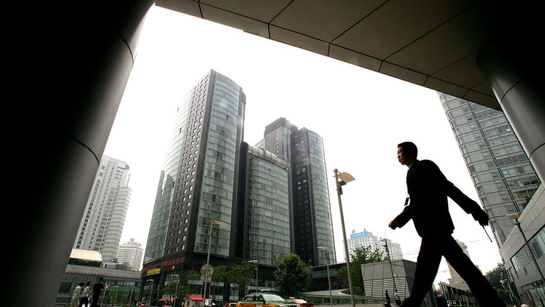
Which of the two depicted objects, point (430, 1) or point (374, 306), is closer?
point (430, 1)

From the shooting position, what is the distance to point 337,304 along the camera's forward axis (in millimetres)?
28953

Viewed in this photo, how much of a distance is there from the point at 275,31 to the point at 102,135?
3.51 m

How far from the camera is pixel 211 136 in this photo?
7475cm

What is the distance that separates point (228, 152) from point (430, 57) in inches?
2909

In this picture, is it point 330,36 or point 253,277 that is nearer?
point 330,36

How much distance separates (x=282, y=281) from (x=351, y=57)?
56.7 meters

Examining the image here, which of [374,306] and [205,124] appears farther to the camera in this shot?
[205,124]

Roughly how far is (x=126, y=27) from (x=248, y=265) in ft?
195

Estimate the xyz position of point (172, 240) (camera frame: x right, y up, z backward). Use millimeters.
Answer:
(-24758, -21474, -64125)

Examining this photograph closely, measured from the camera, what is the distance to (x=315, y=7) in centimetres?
423

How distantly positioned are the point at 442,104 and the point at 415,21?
7745 cm

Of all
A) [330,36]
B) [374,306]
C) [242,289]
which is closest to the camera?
[330,36]

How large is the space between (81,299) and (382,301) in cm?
1919

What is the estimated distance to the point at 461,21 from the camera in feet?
13.9

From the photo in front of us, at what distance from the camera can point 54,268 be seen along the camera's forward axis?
1969mm

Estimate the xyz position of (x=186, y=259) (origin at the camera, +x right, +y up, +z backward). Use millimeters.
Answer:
(-19030, -23390, -57531)

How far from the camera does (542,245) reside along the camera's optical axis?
23.6 meters

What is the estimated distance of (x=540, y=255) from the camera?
24.3m

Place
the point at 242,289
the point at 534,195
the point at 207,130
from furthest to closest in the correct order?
the point at 207,130 → the point at 242,289 → the point at 534,195

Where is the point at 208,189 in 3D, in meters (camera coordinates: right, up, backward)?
(-16.63, -9.39, -67.94)

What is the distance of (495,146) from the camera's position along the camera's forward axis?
5759cm

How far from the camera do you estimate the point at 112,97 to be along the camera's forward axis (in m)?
2.57
